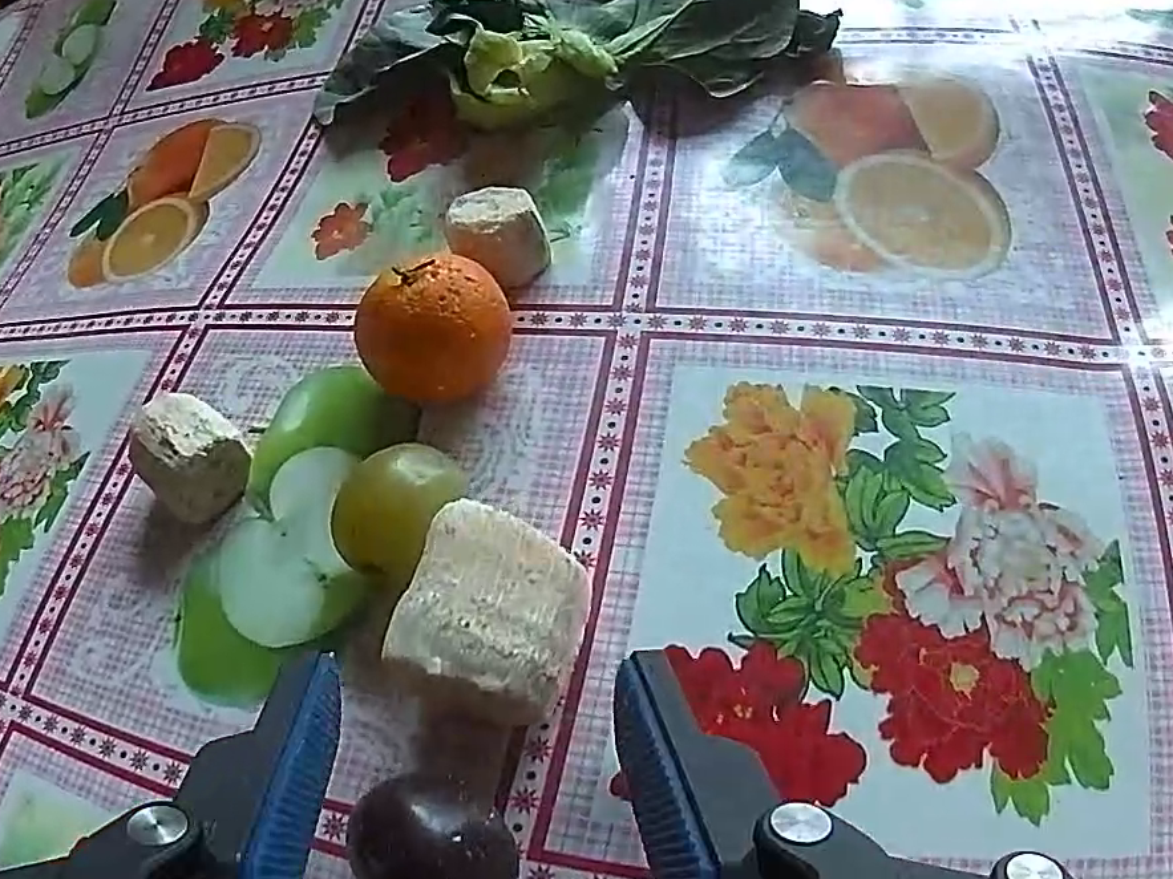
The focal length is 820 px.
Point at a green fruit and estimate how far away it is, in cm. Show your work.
Pixel: (387, 506)
Opposite edges: (355, 566), (431, 446)
Size in pixels = sqrt((431 - 355)^2 + (566 - 446)^2) = 142 px
Actual size ≈ 2.6 cm
Depth = focal length * actual size / size in pixels = 820 * 2.6 / 142 = 15.0 cm
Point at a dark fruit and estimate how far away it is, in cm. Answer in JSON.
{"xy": [439, 859], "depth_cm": 10.6}
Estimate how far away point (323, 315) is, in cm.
21.6
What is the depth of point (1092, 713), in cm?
10.7
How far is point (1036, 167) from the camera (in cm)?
17.3
